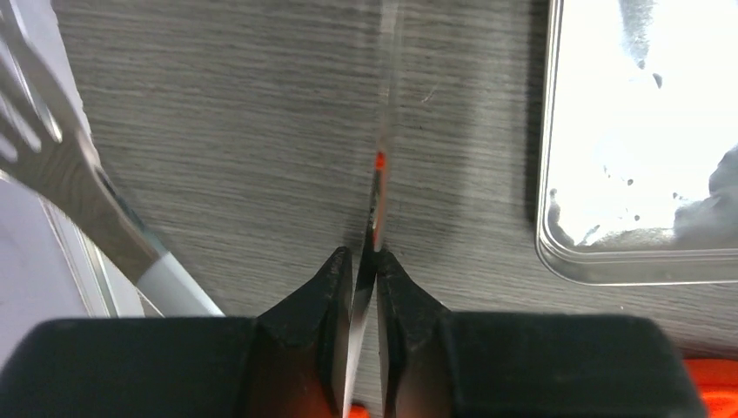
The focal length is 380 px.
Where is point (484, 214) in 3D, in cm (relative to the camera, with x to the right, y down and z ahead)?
(4.1, 0.1, 13.4)

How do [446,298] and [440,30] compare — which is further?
[446,298]

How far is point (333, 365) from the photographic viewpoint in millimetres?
85

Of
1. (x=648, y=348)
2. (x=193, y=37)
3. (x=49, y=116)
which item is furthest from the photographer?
(x=49, y=116)

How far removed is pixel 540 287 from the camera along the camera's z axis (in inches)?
5.79

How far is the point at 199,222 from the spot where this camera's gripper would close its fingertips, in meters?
0.07

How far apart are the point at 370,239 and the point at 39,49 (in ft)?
0.43

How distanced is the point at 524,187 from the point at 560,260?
34mm

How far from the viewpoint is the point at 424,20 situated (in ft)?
0.35

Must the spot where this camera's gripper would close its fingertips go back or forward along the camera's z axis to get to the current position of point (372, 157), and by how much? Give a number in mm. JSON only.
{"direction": "back", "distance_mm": 20}

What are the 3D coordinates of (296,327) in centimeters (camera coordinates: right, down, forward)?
(-1.4, 2.3, 7.3)

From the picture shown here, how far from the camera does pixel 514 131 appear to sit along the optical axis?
11.8 cm

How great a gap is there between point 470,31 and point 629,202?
7.6cm

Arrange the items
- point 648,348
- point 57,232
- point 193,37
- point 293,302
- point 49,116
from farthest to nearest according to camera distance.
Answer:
point 57,232 → point 49,116 → point 193,37 → point 293,302 → point 648,348

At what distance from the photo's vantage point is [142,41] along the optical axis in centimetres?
12.0

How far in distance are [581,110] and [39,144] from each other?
19.0 centimetres

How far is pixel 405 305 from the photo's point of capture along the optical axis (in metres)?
0.09

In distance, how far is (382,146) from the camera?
127 millimetres

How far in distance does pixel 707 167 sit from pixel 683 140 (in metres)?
0.01

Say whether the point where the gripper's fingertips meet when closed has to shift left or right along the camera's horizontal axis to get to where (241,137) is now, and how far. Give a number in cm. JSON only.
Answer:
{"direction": "left", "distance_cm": 4.2}

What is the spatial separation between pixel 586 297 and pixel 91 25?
0.20m

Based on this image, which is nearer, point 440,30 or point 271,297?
point 440,30

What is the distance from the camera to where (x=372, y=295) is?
0.536 ft

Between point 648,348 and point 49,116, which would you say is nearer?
point 648,348

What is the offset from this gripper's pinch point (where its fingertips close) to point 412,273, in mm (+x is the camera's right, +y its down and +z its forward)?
(20, 7, 3)

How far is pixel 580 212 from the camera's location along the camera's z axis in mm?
127

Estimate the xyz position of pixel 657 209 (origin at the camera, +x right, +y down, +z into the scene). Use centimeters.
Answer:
(9.5, -0.1, 12.2)
